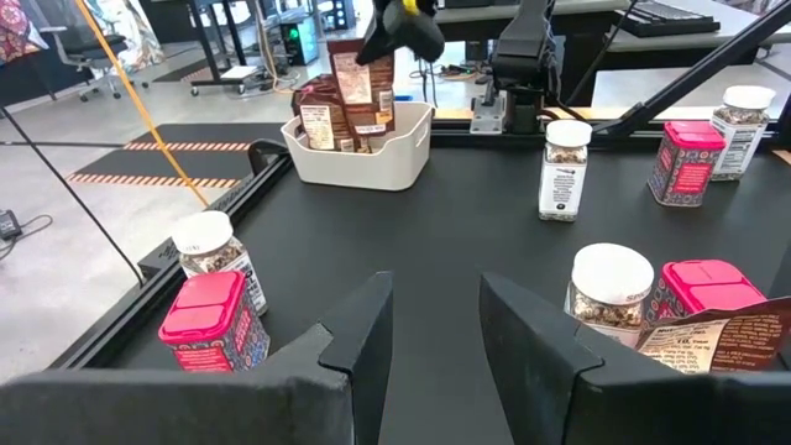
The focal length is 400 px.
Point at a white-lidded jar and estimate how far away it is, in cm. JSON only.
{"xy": [611, 283], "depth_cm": 23.9}
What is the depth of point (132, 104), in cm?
421.7
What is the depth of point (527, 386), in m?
0.08
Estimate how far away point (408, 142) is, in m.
0.52
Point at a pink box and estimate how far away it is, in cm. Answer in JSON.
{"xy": [213, 333], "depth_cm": 26.6}
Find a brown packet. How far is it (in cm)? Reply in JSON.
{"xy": [363, 80], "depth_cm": 49.1}
